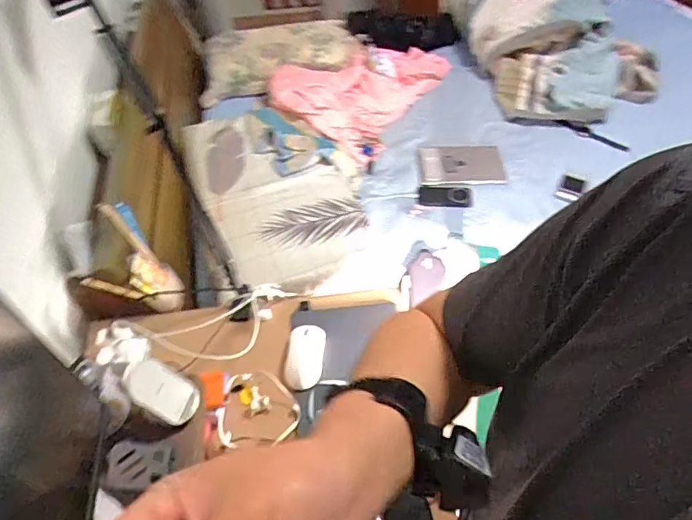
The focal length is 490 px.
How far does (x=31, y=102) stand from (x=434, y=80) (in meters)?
1.207

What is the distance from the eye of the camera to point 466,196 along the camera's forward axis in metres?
1.345

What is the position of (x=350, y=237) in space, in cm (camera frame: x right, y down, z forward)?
(1.1, -5.3, 115.9)

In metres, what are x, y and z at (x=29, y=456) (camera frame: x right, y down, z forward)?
(-0.521, 0.323, 0.806)

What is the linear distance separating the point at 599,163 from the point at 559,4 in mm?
631

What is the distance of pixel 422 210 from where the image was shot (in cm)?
132.0

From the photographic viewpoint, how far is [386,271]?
117.4 centimetres

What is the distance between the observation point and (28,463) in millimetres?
803

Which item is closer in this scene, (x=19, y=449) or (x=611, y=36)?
(x=19, y=449)

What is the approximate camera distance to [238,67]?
1.653 meters

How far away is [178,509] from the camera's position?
0.211 metres

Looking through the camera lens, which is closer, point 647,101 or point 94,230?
point 94,230

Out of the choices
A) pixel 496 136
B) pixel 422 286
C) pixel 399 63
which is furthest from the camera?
pixel 399 63

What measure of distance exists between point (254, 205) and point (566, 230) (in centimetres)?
96.2

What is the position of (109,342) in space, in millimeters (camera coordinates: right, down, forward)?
(-399, 140, 825)

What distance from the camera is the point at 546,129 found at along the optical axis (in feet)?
5.005

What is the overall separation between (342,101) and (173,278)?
0.917m

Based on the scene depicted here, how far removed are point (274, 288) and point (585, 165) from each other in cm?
101.0

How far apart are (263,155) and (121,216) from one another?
1.674ft

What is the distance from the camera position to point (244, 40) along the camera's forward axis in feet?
5.814

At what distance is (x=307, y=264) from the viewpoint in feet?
3.576

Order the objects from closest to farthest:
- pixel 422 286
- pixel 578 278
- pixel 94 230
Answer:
1. pixel 578 278
2. pixel 94 230
3. pixel 422 286

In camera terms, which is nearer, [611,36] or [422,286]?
[422,286]
